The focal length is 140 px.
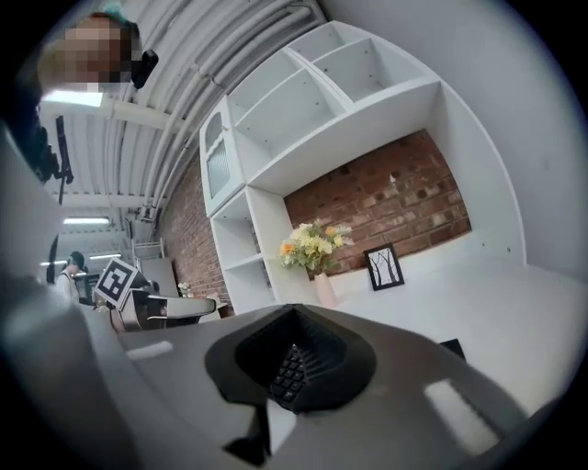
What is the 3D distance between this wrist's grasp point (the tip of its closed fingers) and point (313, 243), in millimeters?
300

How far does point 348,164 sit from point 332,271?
0.491 m

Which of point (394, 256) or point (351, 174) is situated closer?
point (394, 256)

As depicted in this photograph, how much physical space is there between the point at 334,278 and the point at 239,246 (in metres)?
0.466

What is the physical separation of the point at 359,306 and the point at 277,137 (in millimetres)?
812

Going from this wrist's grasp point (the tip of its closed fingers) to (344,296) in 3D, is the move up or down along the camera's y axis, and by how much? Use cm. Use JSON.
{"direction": "down", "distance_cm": 17.4}

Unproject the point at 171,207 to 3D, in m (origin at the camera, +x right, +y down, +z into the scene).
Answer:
(-2.084, -0.501, 1.873)

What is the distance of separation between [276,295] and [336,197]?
470 mm

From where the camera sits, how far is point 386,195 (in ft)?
1.621

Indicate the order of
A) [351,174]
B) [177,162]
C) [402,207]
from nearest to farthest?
[402,207], [351,174], [177,162]

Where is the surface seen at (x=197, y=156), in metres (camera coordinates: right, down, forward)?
(-1.160, -0.952, 1.320)

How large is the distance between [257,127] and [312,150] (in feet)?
1.163

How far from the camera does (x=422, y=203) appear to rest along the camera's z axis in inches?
16.77

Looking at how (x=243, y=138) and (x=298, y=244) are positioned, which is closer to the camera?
(x=298, y=244)

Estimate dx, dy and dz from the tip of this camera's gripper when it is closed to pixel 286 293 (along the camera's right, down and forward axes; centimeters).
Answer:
(-2.1, 13.2, 32.9)

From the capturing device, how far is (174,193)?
5.866ft

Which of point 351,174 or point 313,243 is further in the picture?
point 351,174

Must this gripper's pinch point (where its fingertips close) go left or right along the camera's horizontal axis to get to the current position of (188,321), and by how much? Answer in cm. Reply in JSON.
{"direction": "left", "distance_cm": 16.1}

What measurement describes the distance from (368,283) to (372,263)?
7.6 cm

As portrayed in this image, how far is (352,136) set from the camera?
34.9 cm

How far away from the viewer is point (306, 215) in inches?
26.55

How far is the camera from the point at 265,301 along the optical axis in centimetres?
66.8

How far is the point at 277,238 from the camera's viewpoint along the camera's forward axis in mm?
504

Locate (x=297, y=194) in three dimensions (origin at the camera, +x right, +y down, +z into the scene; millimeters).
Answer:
(12, -216, 689)

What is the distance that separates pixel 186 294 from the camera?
142.1 cm

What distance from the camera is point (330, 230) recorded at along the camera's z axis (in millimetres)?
424

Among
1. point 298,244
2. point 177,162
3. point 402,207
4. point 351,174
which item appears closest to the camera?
point 298,244
